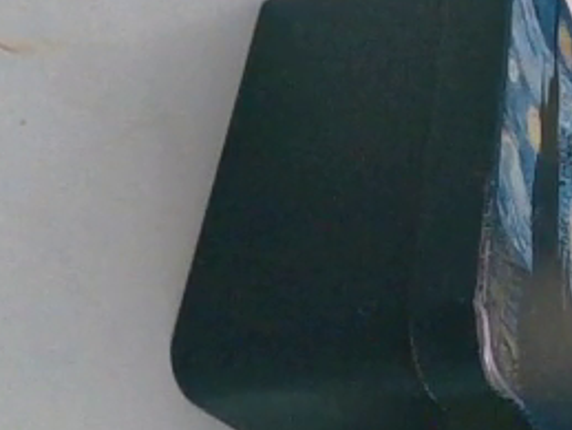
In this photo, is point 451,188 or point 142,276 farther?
point 142,276

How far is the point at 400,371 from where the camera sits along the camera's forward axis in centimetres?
15.8

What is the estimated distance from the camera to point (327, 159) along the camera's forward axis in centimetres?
19.4

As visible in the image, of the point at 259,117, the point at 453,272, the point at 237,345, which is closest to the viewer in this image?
the point at 453,272

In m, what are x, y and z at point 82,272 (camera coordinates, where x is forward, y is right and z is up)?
(0.176, -0.040, -0.012)

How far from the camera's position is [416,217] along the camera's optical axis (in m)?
0.171

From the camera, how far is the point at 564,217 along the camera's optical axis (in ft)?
0.641

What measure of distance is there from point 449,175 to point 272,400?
0.193 ft

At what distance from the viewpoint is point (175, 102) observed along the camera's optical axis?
211mm

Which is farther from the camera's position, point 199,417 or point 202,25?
point 202,25

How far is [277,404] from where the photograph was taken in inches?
7.13

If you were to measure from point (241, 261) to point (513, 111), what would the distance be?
0.066 meters

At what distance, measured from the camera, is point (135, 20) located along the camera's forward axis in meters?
0.204

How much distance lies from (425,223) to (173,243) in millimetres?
64

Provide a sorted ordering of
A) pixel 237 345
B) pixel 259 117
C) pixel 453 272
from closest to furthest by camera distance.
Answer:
pixel 453 272, pixel 237 345, pixel 259 117

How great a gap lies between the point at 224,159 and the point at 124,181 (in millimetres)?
33

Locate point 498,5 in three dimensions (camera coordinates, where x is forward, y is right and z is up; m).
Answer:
(0.189, 0.046, 0.045)

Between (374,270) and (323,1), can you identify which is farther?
(323,1)

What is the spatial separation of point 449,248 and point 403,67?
5.8cm

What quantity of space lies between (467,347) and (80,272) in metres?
0.078

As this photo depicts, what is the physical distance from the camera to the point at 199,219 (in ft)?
0.690

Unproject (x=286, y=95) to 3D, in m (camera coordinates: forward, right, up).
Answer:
(0.216, 0.001, 0.029)

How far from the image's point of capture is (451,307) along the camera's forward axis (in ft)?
0.492
